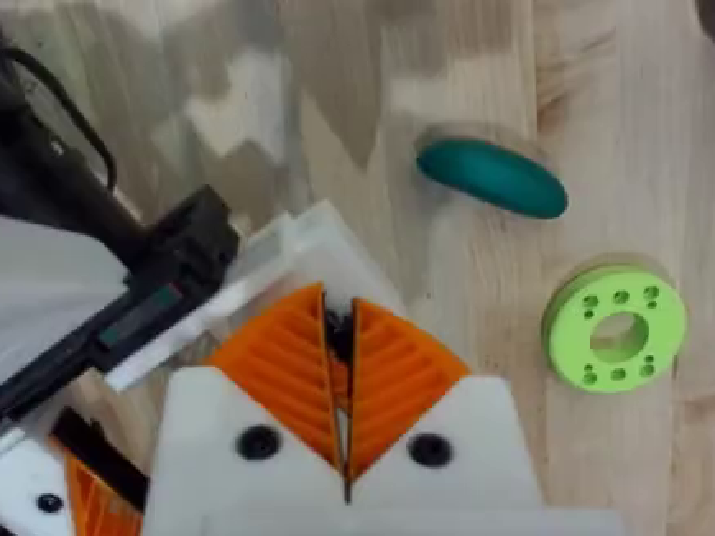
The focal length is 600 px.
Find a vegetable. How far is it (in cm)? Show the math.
Position in the image: (492, 175)
Edge pixels: (420, 145), (567, 202)
Size in the image = √((567 − 420)² + (202 − 145)²) = 158 px
Physical size ≈ 9.0 cm
Distance from the camera = focal length × physical size ÷ size in the image = 600 × 9.0 ÷ 158 = 34.2 cm
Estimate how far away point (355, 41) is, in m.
0.333
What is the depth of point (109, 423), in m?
0.426
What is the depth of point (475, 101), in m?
0.347
